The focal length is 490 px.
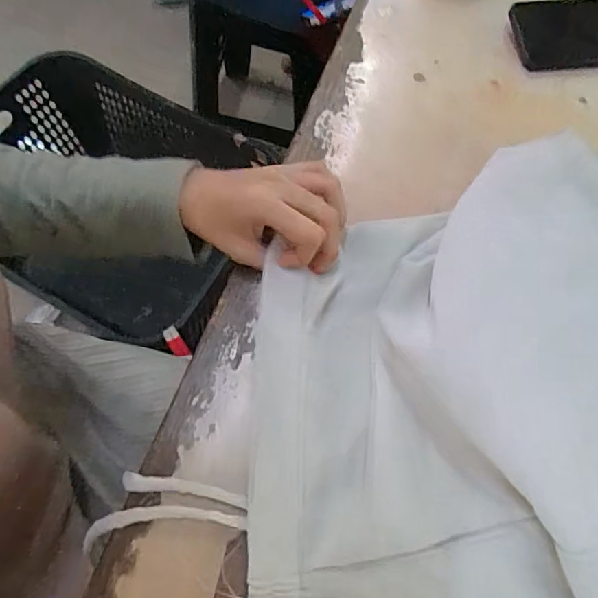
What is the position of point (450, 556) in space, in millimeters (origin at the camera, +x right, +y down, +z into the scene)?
(82, 134, 281)

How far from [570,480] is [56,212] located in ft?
1.23

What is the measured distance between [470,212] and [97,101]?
2.961 ft

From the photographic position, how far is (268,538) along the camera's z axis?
301 mm

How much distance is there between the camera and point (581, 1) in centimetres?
44.8

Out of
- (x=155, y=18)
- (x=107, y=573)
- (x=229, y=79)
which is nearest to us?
(x=107, y=573)

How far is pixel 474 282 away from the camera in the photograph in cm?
33.7

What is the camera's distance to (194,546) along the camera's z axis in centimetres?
30.5

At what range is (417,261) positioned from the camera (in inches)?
13.74

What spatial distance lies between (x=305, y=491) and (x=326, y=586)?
0.05 metres

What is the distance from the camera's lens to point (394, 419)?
0.32 meters

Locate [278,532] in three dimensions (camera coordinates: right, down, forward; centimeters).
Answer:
(-1.0, 12.7, 30.2)

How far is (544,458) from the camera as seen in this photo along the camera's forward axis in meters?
0.29

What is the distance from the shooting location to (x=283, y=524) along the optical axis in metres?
0.30

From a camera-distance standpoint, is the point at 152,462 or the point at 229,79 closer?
the point at 152,462

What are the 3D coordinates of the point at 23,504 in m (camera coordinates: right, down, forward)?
(-0.191, 0.139, 0.390)

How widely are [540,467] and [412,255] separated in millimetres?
153

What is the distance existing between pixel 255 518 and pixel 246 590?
33 mm

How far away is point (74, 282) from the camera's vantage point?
68.8 cm

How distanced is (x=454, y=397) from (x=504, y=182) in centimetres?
16.7

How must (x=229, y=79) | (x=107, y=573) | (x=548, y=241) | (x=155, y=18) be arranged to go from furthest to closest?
(x=155, y=18)
(x=229, y=79)
(x=548, y=241)
(x=107, y=573)

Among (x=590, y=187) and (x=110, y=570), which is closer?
(x=110, y=570)

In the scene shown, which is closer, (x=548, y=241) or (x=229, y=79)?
(x=548, y=241)
